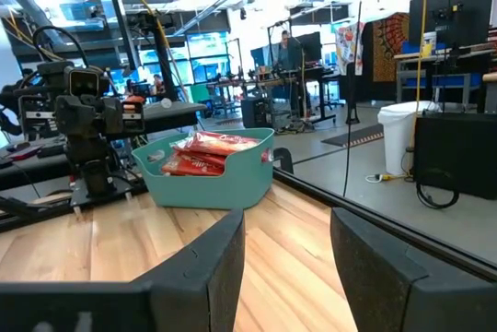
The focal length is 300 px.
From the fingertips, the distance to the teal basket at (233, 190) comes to 43.3 centimetres.
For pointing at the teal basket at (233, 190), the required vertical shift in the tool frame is down.
